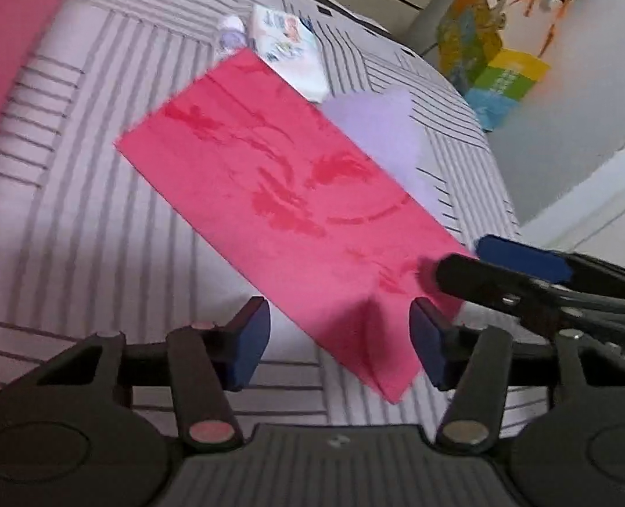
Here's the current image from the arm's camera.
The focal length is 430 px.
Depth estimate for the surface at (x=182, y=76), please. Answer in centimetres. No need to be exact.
About 22 centimetres.
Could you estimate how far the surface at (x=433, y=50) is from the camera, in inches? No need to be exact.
About 36 inches.
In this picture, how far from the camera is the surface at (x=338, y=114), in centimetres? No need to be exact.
About 23 centimetres.
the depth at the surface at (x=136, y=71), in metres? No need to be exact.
About 0.21 metres.
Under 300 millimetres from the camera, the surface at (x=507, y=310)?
Yes.
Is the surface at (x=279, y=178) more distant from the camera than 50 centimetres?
No.
